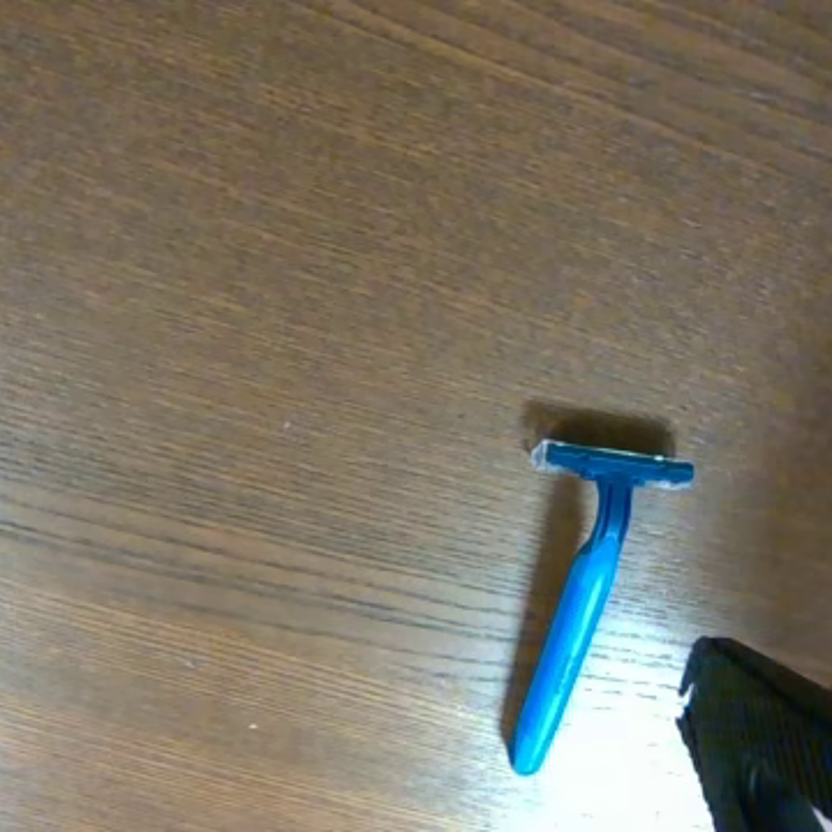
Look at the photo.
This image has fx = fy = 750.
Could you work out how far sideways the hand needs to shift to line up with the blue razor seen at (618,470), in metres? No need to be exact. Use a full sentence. Seen from the wrist camera, the blue razor seen at (618,470) is offset from the fingertips by 0.08 metres to the right.
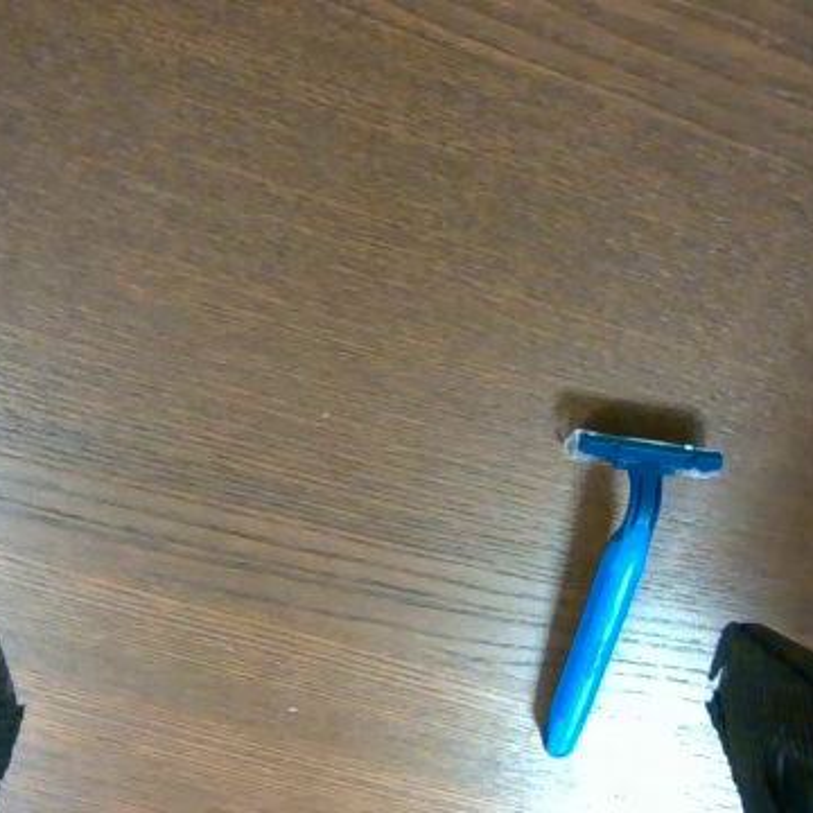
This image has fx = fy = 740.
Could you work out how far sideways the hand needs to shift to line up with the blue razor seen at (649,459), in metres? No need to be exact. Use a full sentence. Seen from the wrist camera, the blue razor seen at (649,459) is offset from the fingertips by 0.08 metres to the right.
